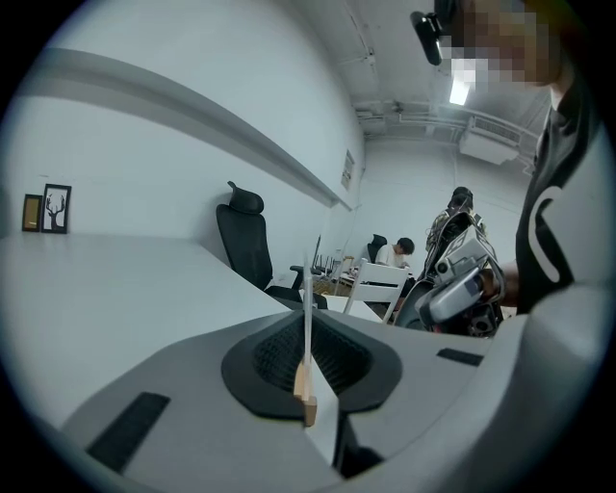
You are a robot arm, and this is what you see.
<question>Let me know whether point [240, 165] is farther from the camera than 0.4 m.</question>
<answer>yes</answer>
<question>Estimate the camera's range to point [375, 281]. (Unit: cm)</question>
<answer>About 74.1 cm.</answer>
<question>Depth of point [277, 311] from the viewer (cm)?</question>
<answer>Around 31.8 cm.</answer>
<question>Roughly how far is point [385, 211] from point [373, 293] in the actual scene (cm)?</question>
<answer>Roughly 197.6 cm.</answer>
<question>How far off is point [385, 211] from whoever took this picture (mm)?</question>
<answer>Approximately 2268 mm.</answer>
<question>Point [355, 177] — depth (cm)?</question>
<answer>Close to 224.2 cm.</answer>
